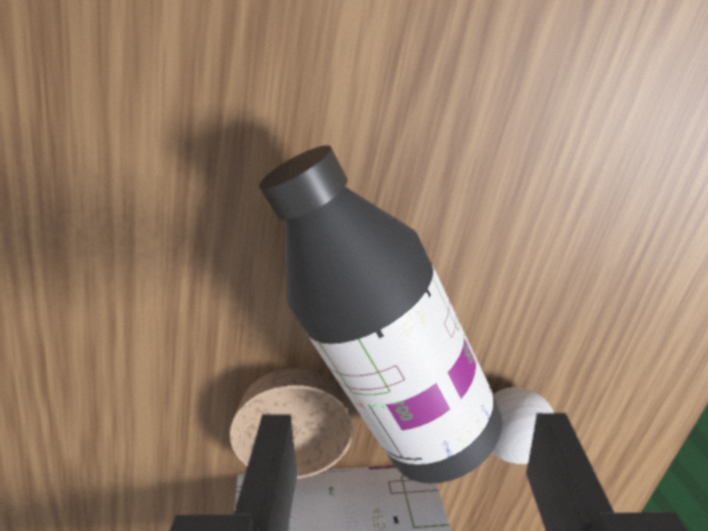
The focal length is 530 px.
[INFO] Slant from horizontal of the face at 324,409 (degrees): 0
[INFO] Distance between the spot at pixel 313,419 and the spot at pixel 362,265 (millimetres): 124
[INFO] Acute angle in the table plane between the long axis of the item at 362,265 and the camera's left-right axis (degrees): 64
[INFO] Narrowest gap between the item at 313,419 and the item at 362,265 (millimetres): 10
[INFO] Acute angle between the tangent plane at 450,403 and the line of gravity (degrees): 68
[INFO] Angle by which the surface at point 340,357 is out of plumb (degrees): 50
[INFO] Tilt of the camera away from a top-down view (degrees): 25
